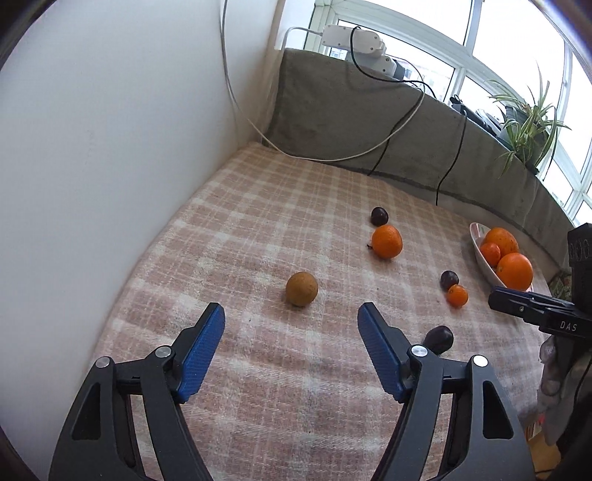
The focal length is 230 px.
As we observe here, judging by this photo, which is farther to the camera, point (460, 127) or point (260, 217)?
point (460, 127)

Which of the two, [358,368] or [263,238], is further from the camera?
[263,238]

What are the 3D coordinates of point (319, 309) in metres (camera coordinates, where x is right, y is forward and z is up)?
(0.022, 0.178, -0.051)

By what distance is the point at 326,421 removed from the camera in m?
0.11

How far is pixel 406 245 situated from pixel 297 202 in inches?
6.04

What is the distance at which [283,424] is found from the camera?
10.9 centimetres

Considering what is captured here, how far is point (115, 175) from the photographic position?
11.7 cm

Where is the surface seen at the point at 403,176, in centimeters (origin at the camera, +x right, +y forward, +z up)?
(22.0, 39.6, 13.8)

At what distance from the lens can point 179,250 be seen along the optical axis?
7.48 inches

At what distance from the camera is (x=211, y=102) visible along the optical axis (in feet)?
0.69

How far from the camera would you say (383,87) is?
0.29 m

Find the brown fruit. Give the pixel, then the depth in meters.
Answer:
(302, 289), 0.169 meters

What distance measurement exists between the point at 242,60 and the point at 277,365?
0.35 metres

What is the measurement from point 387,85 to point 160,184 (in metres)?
0.37

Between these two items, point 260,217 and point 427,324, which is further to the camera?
point 260,217

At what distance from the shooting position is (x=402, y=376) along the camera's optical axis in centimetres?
6.3

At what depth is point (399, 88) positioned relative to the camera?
0.29 meters

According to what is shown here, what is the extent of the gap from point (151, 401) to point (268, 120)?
434mm
